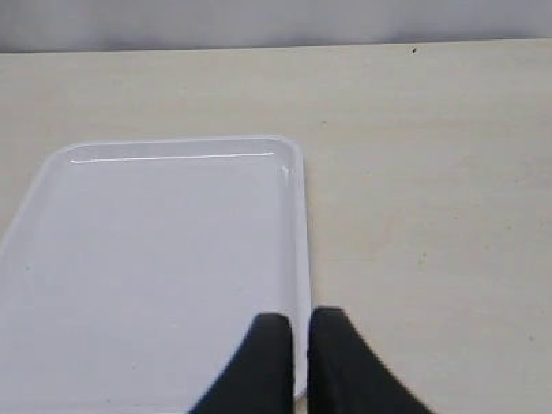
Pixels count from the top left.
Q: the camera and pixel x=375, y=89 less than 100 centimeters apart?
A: Yes.
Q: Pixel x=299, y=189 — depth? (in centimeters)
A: 48.4 centimeters.
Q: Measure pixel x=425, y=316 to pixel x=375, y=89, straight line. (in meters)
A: 0.301 meters or so.
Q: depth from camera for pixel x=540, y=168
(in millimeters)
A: The camera is 513 millimeters from pixel x=540, y=168.
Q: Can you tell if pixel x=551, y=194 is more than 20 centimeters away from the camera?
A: Yes.
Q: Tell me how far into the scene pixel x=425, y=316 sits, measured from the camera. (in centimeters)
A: That's 38.7 centimeters.
